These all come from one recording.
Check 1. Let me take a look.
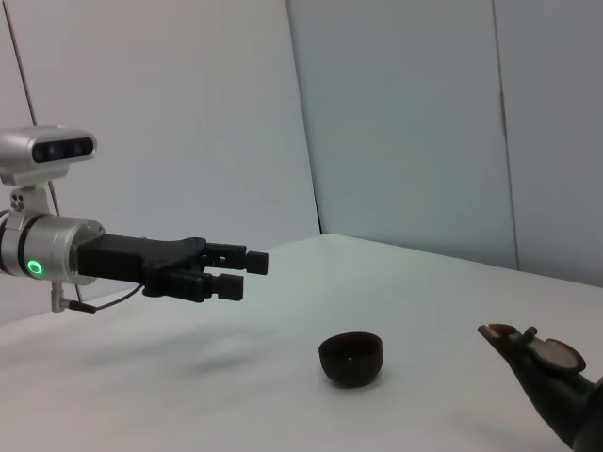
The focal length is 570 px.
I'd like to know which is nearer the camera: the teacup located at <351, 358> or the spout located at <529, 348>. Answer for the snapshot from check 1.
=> the spout
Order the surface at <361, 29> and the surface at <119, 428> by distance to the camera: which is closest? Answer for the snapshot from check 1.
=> the surface at <119, 428>
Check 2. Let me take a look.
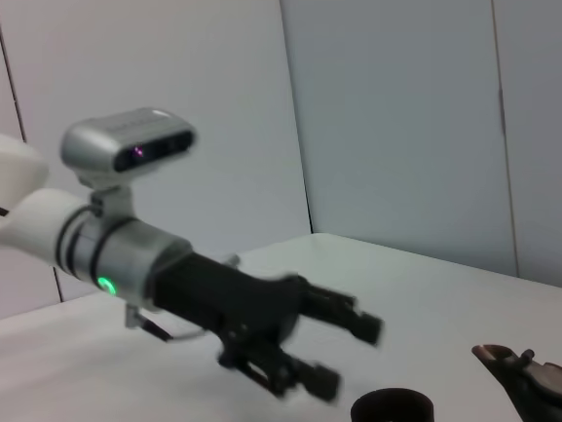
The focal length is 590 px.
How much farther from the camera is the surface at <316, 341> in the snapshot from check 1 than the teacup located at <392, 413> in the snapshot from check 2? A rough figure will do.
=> 162 mm
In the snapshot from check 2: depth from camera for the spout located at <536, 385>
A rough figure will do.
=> 258 mm
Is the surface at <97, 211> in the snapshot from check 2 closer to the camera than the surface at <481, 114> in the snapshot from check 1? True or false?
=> true
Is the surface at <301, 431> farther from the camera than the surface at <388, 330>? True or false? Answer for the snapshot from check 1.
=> false
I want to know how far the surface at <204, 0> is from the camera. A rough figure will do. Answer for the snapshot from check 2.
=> 852 mm
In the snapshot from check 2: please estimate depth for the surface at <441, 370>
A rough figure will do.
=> 464 mm
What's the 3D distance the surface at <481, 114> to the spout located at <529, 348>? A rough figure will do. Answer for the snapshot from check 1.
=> 441 mm
